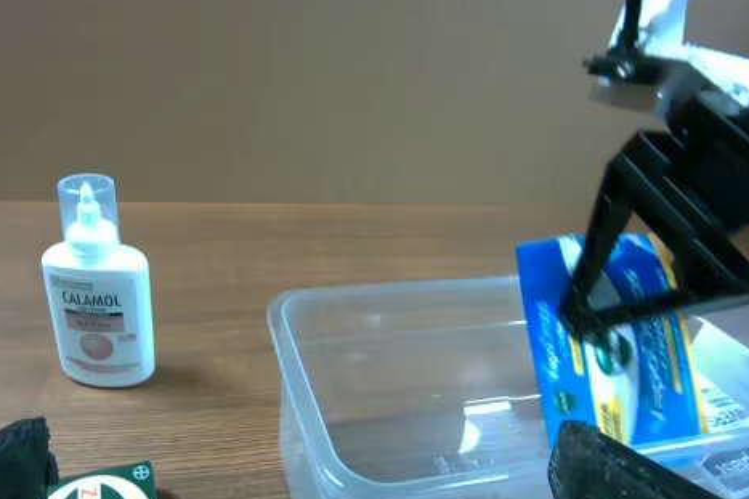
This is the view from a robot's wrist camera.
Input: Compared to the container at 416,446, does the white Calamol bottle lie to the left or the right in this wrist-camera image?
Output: left
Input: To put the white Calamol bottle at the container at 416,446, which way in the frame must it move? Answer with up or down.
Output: down
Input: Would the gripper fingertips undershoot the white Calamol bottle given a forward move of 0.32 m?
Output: no
